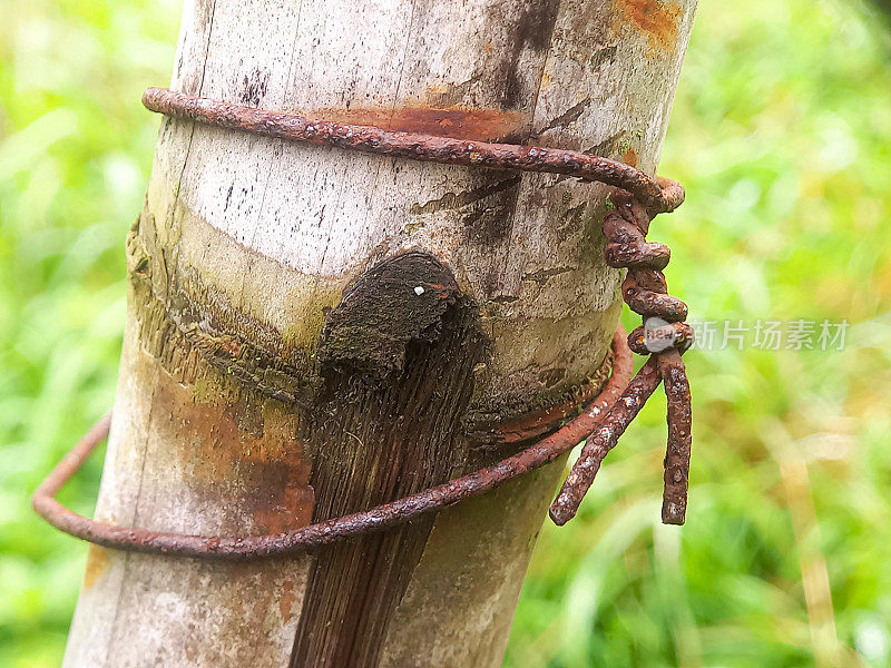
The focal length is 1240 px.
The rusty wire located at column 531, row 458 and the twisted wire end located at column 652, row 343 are 1 inch apart.
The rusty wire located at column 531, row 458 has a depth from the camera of 7 inches.
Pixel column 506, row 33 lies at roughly 7 inches from the camera.
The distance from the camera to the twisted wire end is 7 inches.
